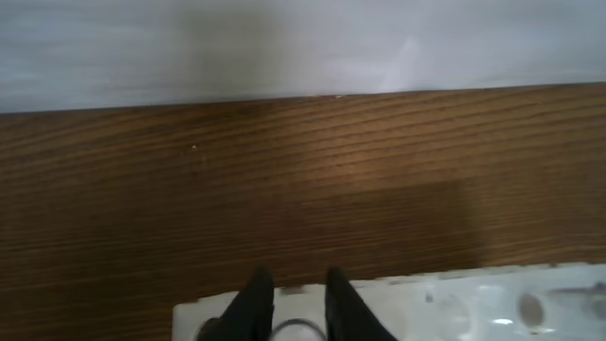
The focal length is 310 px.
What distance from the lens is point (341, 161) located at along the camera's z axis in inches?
8.93

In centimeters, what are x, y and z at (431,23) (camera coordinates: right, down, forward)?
(8.2, -9.0, 18.5)

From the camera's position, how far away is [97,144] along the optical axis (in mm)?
224

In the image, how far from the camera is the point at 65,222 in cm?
20.5

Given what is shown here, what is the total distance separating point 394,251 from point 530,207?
4.38 inches

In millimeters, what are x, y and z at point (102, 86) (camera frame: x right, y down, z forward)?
(-135, -59, 212)

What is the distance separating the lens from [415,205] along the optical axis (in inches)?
8.64

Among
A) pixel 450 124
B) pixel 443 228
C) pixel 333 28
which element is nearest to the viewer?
pixel 333 28

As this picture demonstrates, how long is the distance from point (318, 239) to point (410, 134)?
0.355ft

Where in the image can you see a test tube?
(294, 328)

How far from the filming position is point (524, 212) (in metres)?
0.22

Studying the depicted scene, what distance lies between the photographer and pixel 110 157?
0.22 metres

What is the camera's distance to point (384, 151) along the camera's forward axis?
9.12 inches

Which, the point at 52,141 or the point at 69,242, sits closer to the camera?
the point at 69,242

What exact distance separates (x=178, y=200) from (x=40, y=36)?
0.12 meters

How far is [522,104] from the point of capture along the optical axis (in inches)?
9.96

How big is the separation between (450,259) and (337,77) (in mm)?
150

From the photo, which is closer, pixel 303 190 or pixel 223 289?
pixel 223 289
